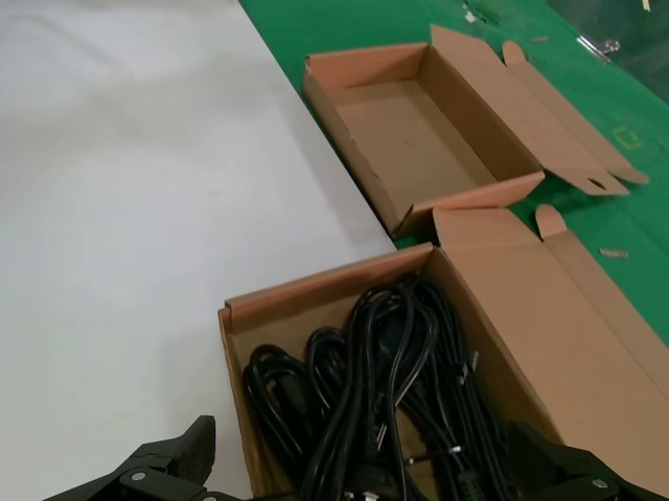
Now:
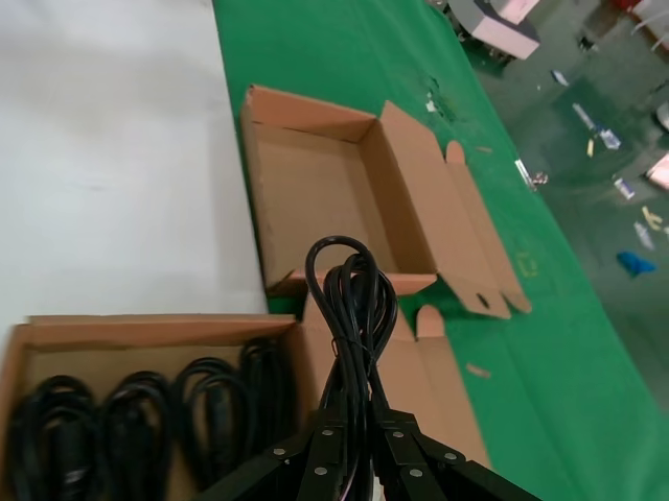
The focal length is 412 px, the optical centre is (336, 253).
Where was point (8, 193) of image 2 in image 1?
[156, 218]
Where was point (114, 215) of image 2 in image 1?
[240, 210]
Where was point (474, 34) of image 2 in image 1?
out of view
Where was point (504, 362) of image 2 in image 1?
[637, 238]
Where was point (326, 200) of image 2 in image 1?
[409, 140]
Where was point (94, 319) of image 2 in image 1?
[274, 290]
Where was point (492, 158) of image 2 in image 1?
[552, 44]
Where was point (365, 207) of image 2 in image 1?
[446, 134]
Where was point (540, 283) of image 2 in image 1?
[648, 151]
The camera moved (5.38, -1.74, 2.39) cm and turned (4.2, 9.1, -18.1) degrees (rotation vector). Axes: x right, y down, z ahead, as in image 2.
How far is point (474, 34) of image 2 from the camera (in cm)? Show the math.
In image 1: out of view, so can't triangulate
Estimated depth: about 285.2 cm
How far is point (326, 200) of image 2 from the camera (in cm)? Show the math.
In image 1: (409, 140)
Lens distortion: small
Without the rotation = (409, 140) rotated by (-4.2, -9.1, 18.1) degrees = (369, 190)
Disparity in x = 369 - 326 = 43 px
Pixels from centre = 369 - 336 = 33 px
Depth = (focal length * move right - pixels from centre * move ahead) / disparity = (412 * 5.38 - 33 * 2.39) / 43 = (2216.56 - 78.87) / 43 = 2137.69 / 43 = 49.7 cm
